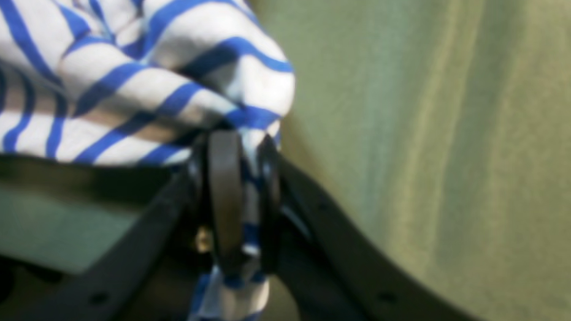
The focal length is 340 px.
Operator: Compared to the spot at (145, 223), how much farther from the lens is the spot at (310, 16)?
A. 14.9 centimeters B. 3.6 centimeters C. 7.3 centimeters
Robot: C. 7.3 centimeters
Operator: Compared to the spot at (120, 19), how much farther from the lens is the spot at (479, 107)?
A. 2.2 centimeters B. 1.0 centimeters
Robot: A. 2.2 centimeters
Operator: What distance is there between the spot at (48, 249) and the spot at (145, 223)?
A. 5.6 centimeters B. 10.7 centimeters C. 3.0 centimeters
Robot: B. 10.7 centimeters
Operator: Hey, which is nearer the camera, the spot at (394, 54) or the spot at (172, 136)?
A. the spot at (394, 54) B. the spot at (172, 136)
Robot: B. the spot at (172, 136)
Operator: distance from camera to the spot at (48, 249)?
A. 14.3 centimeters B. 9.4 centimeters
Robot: A. 14.3 centimeters
